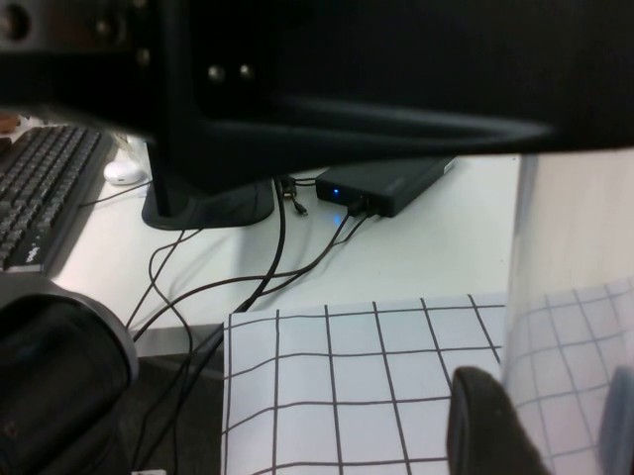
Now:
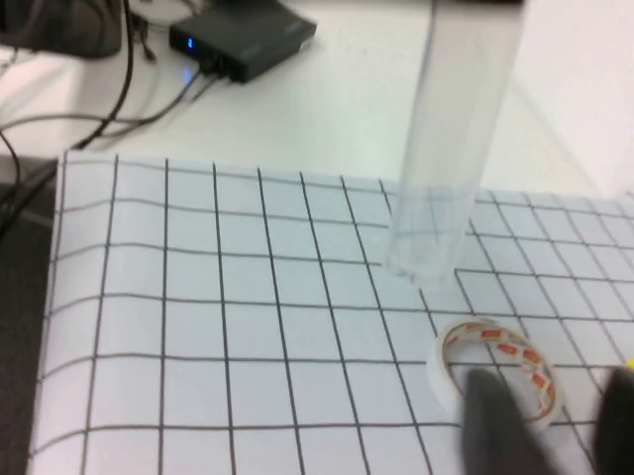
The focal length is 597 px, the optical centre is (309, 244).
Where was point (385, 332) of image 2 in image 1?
out of view
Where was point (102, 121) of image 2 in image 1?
[262, 279]
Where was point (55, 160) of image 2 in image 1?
[222, 325]
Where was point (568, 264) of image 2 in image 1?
out of view
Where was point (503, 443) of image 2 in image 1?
on the gripper
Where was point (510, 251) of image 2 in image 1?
out of view
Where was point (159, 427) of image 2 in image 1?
out of view
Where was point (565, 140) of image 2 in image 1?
out of view
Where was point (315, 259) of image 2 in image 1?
hidden
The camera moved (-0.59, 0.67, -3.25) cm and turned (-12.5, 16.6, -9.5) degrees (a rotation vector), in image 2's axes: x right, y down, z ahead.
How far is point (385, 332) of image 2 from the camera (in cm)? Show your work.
Match in image 1: out of view, so can't triangulate
Depth: about 41.8 cm
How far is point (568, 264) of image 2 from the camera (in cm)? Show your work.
Match in image 1: out of view, so can't triangulate
Depth: about 52.7 cm
